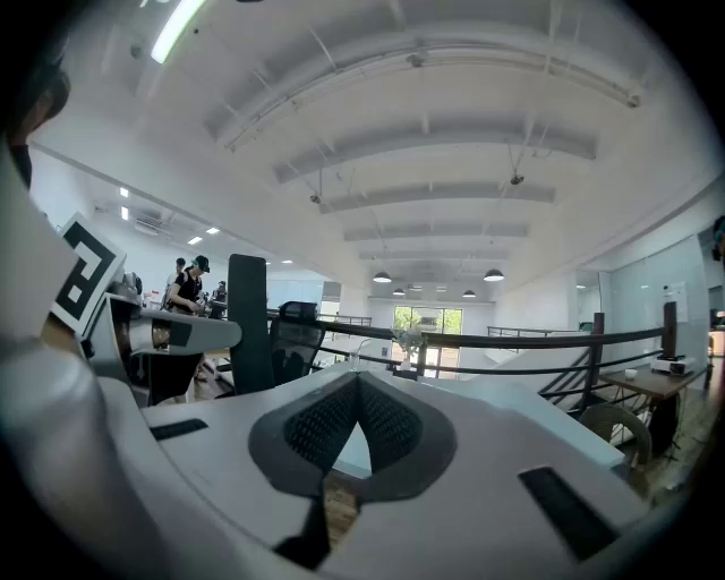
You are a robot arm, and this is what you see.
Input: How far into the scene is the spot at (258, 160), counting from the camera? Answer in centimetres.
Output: 247.2 cm
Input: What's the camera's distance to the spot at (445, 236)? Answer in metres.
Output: 4.612 m
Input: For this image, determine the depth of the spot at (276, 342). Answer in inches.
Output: 48.9 in
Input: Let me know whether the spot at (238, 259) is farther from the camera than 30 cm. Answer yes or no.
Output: no
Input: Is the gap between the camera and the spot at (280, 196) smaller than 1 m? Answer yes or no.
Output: no
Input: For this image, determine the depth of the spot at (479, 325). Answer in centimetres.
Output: 632.2 cm
